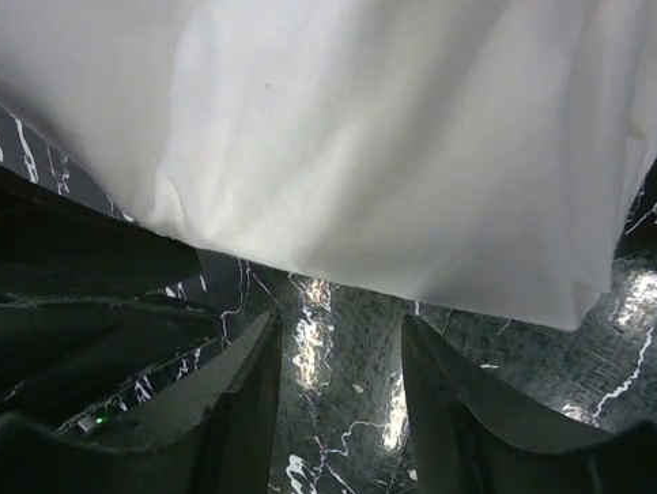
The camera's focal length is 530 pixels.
Input: Tell me how far into the scene the spot at x=623, y=30 sits, measured from the camera. I need it in cm. Just the number.
Output: 10.2
Input: depth from camera for the spot at x=550, y=83
I need it in cm. Just the number.
Output: 10.3
Input: How far off is the spot at x=354, y=191 from the spot at x=539, y=75? I need it in cm. Just the number.
Output: 4.5
Input: In this image, which is closer: the spot at x=483, y=440 or the spot at x=354, y=191?
Output: spot at x=483, y=440
